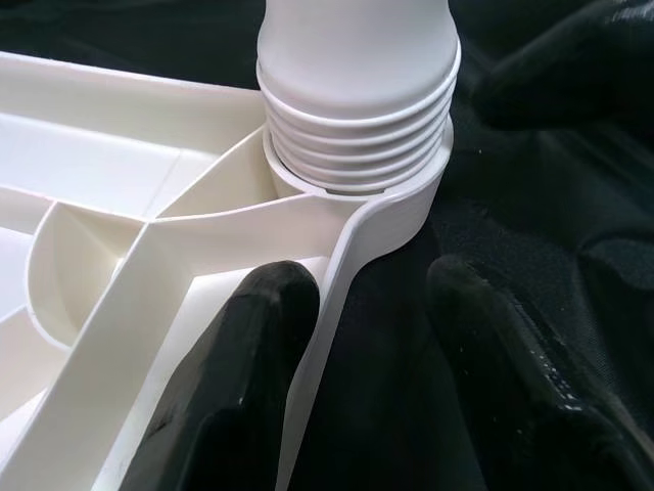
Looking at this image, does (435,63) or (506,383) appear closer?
(506,383)

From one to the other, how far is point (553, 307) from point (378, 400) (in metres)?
0.058

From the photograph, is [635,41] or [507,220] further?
[507,220]

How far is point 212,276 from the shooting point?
5.61 inches

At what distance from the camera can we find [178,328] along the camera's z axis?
134 mm

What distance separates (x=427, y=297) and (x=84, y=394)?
0.296ft

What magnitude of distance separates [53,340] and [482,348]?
0.353ft

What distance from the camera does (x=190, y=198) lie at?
131 mm

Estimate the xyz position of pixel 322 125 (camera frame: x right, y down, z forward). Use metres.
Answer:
(-0.002, -0.027, 0.097)

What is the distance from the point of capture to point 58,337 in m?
0.113

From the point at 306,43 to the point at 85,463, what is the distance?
0.117 m

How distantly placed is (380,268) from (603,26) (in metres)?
0.081

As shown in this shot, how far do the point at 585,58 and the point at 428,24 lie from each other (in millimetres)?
33

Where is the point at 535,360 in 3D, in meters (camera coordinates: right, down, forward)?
(0.030, 0.017, 0.060)

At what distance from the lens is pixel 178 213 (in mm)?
130

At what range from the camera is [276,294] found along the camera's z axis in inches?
3.16

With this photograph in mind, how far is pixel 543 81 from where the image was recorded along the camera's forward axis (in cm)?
9.3

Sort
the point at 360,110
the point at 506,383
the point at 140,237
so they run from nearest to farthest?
the point at 506,383
the point at 360,110
the point at 140,237

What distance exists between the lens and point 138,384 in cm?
12.3

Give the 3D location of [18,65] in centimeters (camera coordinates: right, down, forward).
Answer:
(-11.8, -6.6, 15.9)

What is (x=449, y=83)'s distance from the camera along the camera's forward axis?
0.101m

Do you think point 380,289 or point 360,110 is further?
point 380,289

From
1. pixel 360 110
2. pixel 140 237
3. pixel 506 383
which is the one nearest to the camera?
pixel 506 383
